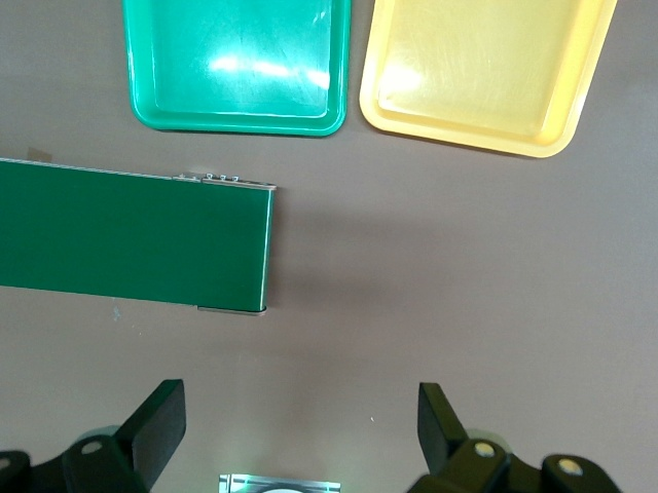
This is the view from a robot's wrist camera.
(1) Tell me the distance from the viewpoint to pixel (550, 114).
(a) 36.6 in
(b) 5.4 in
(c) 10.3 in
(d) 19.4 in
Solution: (d)
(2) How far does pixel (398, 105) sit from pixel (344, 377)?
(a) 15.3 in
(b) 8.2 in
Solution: (a)
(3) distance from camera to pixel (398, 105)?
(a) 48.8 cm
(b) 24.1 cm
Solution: (a)
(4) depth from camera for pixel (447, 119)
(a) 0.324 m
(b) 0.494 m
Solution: (b)
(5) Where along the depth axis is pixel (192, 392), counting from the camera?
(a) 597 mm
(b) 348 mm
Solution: (a)
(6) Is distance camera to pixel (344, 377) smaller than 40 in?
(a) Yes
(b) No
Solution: (a)
